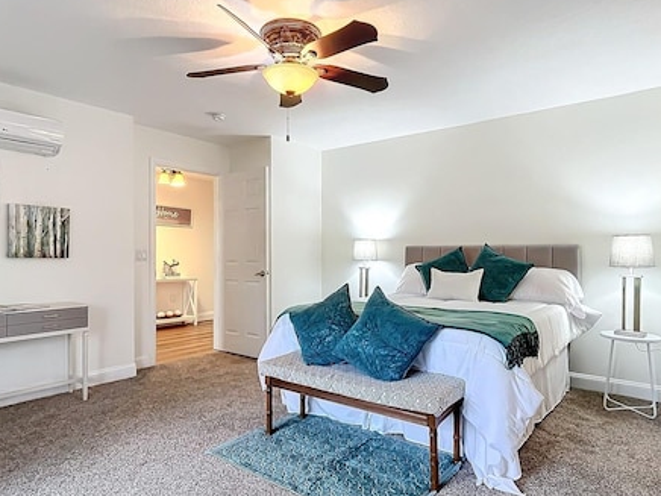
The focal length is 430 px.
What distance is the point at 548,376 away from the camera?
125 inches

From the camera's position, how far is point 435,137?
4.95 m

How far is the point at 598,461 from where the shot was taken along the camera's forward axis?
97.1 inches

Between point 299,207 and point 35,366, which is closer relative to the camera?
point 35,366

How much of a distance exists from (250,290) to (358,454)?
10.2 ft

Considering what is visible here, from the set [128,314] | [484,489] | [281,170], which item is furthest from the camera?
[281,170]

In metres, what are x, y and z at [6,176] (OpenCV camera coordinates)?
(-2.68, -0.58, 3.64)

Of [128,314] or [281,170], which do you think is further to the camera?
[281,170]

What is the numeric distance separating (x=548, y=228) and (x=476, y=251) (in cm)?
70

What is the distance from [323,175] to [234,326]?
7.66 ft

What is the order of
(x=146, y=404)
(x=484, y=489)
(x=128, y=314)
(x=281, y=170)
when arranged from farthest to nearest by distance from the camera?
1. (x=281, y=170)
2. (x=128, y=314)
3. (x=146, y=404)
4. (x=484, y=489)

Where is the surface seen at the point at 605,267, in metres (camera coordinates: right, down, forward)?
(2.49, 0.19, 3.89)

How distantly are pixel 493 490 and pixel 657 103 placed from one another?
346cm

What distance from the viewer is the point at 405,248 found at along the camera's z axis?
16.9 feet

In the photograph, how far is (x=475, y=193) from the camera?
466cm

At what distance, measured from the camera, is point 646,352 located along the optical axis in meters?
3.68

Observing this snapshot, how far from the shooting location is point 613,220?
386 centimetres

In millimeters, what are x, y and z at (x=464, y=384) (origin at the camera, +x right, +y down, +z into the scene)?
(759, 777, 2408)

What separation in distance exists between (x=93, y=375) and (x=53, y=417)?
0.85m

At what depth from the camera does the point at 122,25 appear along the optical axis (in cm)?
266

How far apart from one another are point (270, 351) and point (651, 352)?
3.05 meters

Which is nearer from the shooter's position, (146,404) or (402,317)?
(402,317)

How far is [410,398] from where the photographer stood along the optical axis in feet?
7.19
